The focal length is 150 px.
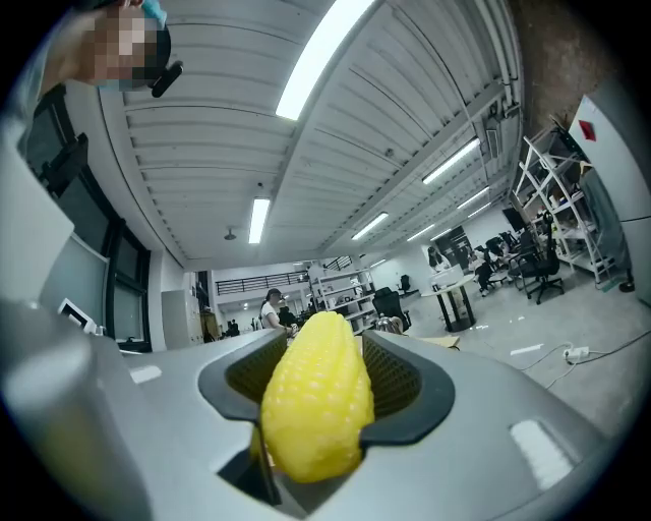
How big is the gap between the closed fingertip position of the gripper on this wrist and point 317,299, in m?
4.28

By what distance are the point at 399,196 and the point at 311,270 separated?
133.24 inches

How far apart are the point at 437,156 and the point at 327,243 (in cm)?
337.6

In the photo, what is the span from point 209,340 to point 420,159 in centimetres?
552.6

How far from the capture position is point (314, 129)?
1.42 metres

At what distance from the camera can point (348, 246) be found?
5004mm

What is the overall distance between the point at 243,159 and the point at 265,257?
2813 millimetres

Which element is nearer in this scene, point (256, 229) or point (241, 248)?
point (256, 229)

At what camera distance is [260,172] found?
171.2cm

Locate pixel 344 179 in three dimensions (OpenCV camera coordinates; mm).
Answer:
(278, -1181, 2313)

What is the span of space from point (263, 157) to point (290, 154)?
33.9 centimetres

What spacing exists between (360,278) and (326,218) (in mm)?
2455

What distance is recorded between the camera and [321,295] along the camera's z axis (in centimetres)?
390.6

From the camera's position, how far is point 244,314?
4.73 meters

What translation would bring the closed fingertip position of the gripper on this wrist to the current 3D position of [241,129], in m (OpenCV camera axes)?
(-0.836, -1.267, 1.036)

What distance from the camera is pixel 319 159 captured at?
5.987ft

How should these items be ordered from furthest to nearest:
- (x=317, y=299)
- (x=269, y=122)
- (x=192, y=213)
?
(x=317, y=299)
(x=192, y=213)
(x=269, y=122)

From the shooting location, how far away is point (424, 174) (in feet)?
8.48

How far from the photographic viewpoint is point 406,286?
506.6 cm

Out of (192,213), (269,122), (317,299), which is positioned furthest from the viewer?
(317,299)

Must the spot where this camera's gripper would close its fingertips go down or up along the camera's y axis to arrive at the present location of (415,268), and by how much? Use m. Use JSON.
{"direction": "down", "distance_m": 0.478}

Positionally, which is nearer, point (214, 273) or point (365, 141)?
point (365, 141)

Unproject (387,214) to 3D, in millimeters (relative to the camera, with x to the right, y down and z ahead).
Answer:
(1260, -812, 3033)

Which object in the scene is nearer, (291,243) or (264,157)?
(264,157)

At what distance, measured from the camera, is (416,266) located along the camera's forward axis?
4.79 metres

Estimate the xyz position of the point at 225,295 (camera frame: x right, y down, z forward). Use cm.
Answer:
(-334.6, 141.1, 437.5)

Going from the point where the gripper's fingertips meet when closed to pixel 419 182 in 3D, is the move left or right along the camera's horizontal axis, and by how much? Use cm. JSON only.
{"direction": "right", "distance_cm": 201.4}
